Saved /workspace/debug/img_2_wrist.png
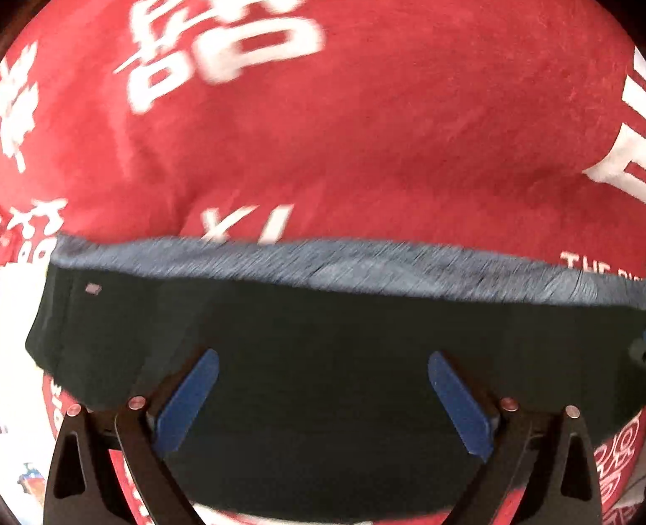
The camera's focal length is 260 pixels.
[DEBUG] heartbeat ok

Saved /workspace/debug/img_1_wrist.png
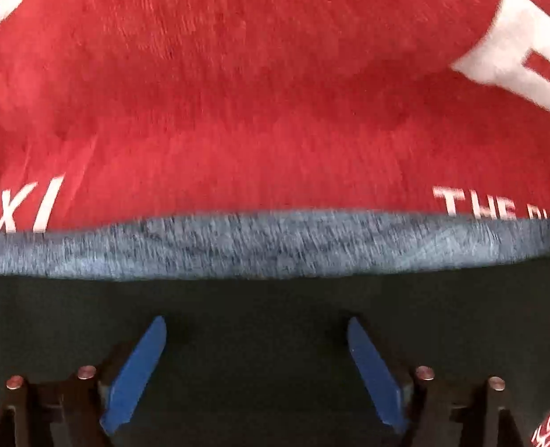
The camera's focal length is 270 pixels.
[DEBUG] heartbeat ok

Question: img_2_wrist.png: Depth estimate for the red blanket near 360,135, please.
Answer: 14.9 centimetres

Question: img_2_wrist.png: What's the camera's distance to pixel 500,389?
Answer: 12.5 centimetres

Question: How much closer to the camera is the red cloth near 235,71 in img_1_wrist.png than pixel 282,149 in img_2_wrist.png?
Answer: 4.2 centimetres

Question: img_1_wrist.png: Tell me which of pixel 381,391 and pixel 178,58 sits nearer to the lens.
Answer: pixel 381,391

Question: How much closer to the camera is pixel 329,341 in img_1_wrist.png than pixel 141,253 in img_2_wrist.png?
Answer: 6.5 centimetres

